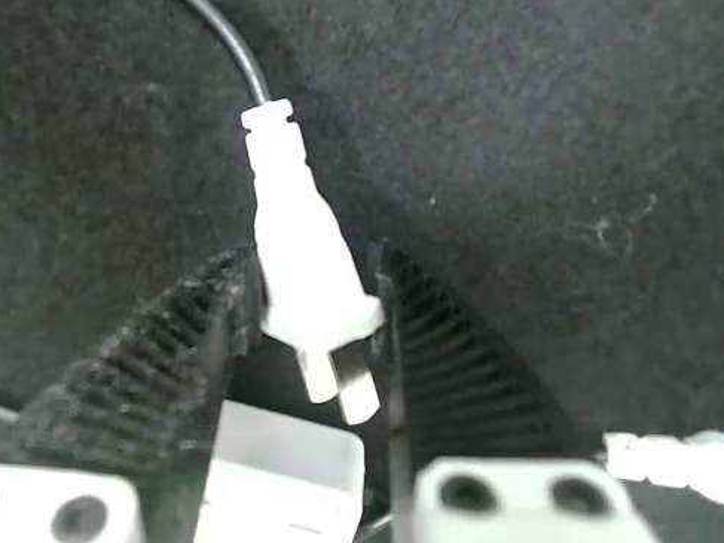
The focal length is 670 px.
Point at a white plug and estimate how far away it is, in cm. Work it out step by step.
Pixel: (284, 191)
Opposite edges: (245, 146), (366, 419)
Size in the image = sqrt((366 - 245)^2 + (419 - 146)^2) = 299 px
Real size ≈ 5.3 cm
Distance = focal length * real size / size in the image = 670 * 5.3 / 299 = 11.9 cm
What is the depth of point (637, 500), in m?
0.145
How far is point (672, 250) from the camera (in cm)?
12.3
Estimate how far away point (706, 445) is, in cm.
12.7
